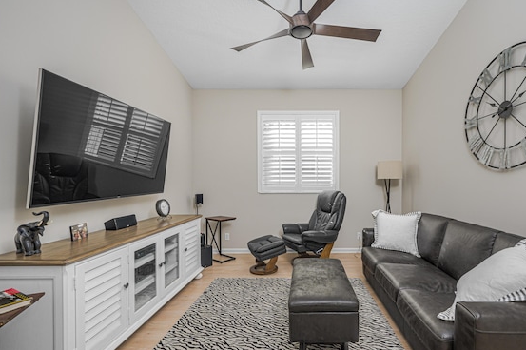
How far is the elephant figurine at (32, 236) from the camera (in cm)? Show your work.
Edge pixels: (36, 212), (24, 255)
Real size: about 28.2 cm
Apparent size = sqrt((36 - 24)^2 + (255 - 212)^2) = 45 px
Focal length: about 260 px
Distance from the camera = focal length * real size / apparent size = 260 * 28.2 / 45 = 162.9 cm
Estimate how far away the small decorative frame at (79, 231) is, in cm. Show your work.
Edge pixels: (70, 234), (87, 230)
Real size: about 14.6 cm
Apparent size = sqrt((87 - 70)^2 + (234 - 230)^2) = 17 px
Distance from the camera = focal length * real size / apparent size = 260 * 14.6 / 17 = 223.3 cm
